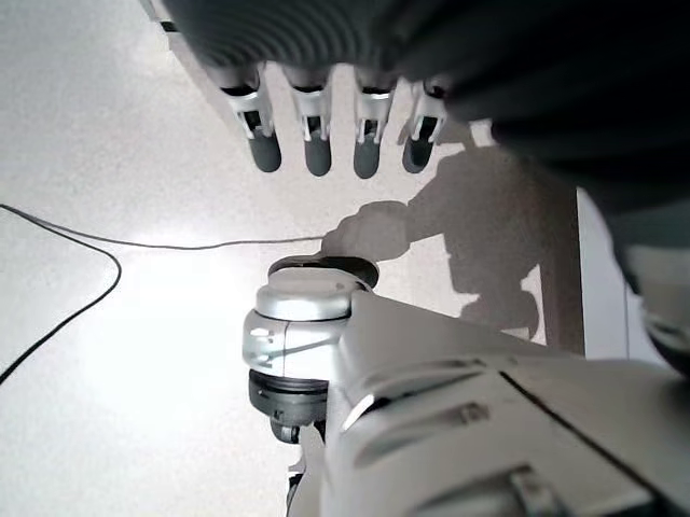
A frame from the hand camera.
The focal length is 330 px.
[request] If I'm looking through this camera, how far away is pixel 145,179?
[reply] roughly 23.1 in
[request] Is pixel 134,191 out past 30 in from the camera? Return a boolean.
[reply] false
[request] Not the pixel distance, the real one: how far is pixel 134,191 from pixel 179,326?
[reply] roughly 9.8 in
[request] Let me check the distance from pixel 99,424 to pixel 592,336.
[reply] roughly 33.4 in
